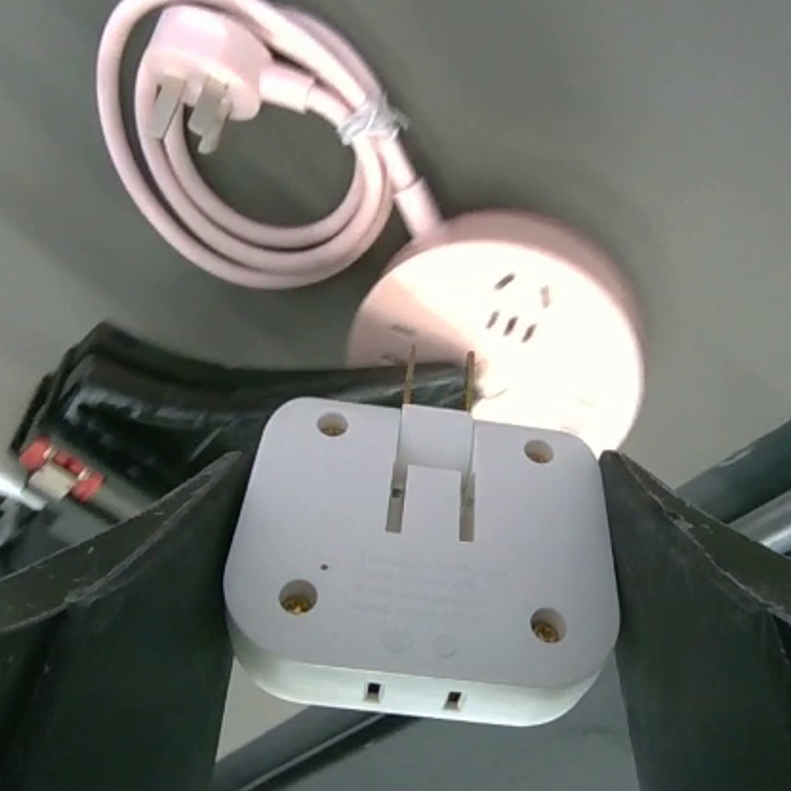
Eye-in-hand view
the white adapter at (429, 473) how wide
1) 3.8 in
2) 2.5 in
2
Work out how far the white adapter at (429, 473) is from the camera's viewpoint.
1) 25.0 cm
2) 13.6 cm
2
